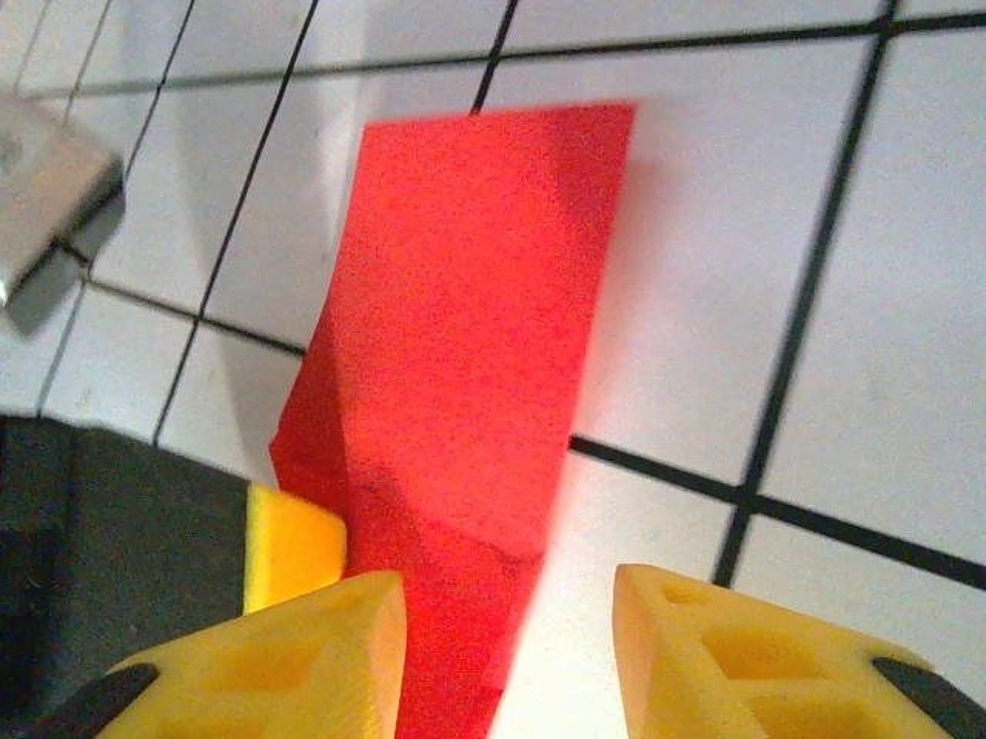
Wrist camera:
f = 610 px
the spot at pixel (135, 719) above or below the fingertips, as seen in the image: below
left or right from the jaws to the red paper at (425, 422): left
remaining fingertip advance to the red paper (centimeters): 7.0
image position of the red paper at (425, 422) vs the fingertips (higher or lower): higher
